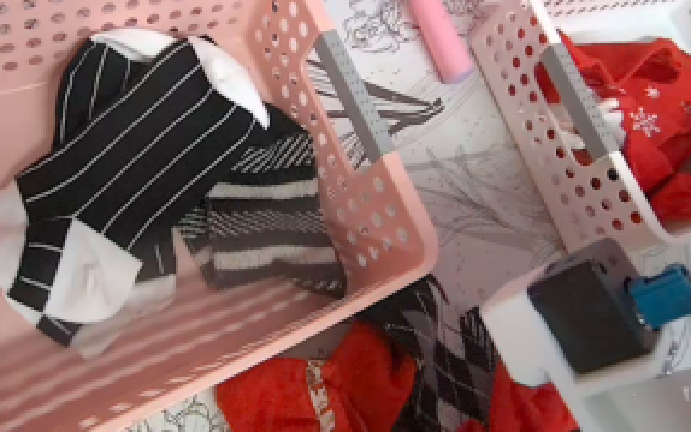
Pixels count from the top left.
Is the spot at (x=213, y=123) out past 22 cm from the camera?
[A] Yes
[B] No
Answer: A
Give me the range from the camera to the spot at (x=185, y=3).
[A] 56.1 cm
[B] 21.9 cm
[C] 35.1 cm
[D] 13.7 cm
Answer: C
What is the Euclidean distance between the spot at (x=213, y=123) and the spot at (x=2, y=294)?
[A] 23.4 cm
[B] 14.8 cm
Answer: B
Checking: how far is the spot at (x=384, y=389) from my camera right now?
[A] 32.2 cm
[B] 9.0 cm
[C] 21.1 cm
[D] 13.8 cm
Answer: A
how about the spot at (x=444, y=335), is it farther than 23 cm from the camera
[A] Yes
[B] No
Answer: A
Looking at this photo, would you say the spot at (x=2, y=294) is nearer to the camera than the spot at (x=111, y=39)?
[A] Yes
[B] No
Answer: A
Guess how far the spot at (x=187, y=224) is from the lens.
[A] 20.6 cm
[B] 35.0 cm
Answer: B
